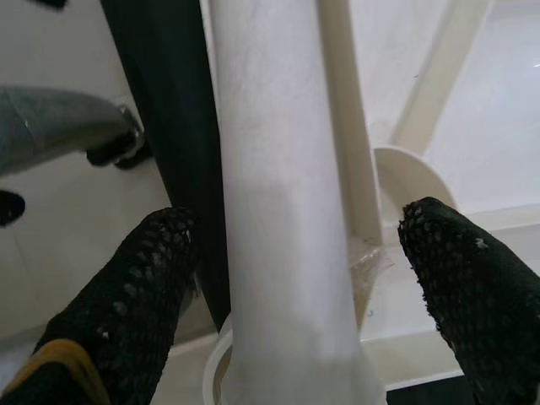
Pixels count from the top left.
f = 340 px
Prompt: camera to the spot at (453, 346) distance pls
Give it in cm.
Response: Approximately 7.9 centimetres.

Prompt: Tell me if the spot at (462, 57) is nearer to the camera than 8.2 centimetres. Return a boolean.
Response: False

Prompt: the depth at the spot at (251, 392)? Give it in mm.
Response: Approximately 94 millimetres.

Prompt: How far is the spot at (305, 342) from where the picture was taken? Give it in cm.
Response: Approximately 9.7 centimetres.

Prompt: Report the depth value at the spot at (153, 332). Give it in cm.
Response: Approximately 6.9 centimetres.

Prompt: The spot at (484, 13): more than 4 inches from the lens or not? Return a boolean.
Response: True

